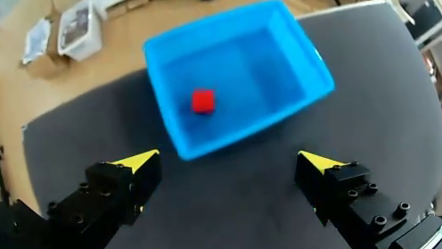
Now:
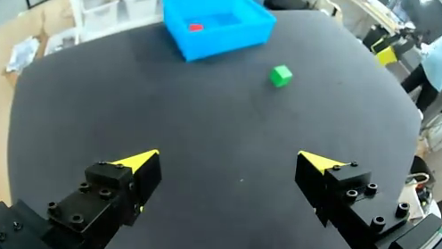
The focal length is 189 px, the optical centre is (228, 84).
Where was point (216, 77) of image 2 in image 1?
[230, 176]
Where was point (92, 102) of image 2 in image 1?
hidden
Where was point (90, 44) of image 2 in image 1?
[75, 107]
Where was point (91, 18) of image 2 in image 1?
out of view
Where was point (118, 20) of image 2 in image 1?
out of view
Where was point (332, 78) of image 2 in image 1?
[379, 146]
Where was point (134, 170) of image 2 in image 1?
on the gripper
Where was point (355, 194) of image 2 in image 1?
on the gripper
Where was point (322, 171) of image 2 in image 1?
on the gripper
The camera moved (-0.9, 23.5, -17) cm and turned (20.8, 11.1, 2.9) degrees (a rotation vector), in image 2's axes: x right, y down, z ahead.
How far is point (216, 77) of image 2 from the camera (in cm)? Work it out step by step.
Same point in image 1: (230, 176)
Lens distortion: too large to triangulate
Estimated depth ~ 36.0 cm
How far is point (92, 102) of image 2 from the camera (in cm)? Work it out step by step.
Same point in image 1: hidden, so can't triangulate
Estimated depth ~ 26.0 cm
